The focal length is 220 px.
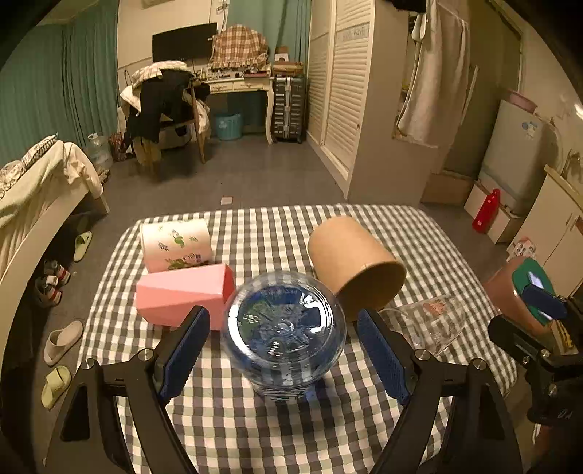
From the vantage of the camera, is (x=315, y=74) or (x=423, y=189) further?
(x=315, y=74)

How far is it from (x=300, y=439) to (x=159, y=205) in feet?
4.875

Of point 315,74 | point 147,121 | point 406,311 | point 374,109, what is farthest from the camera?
point 315,74

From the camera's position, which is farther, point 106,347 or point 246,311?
point 106,347

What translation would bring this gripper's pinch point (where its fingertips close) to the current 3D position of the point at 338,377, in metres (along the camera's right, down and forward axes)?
(0.052, 0.086, 0.053)

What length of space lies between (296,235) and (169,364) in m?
0.276

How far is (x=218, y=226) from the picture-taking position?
13.12 inches

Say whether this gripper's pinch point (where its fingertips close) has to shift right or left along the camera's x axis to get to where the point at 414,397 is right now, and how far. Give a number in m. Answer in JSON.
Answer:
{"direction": "right", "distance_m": 0.041}

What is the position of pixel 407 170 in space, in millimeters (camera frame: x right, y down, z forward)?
(788, -506, 1212)

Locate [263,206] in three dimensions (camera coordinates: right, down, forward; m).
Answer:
(-0.118, -0.256, 1.304)

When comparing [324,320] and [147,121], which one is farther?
[147,121]

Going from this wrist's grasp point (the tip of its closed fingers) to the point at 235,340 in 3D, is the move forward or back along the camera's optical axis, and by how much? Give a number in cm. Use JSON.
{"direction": "back", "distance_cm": 2.5}

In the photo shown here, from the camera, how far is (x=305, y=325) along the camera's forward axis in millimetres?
110

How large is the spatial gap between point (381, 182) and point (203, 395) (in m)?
1.411

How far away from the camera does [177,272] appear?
0.201 m

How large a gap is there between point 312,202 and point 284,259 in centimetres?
112.0

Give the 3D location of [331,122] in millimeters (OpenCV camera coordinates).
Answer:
(388, -1043, 1598)

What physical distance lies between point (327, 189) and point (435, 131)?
2.790ft

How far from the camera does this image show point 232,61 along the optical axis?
1607mm

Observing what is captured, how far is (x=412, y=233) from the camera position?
0.348 metres

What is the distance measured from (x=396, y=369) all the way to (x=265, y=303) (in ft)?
0.246

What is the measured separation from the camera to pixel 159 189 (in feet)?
4.702

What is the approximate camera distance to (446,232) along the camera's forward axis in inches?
47.87

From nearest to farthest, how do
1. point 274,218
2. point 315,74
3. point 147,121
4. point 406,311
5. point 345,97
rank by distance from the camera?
point 406,311, point 274,218, point 147,121, point 345,97, point 315,74

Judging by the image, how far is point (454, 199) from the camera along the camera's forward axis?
1.435 meters

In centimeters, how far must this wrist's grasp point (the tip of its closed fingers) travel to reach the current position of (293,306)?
1.5

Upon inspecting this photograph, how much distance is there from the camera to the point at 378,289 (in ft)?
0.750
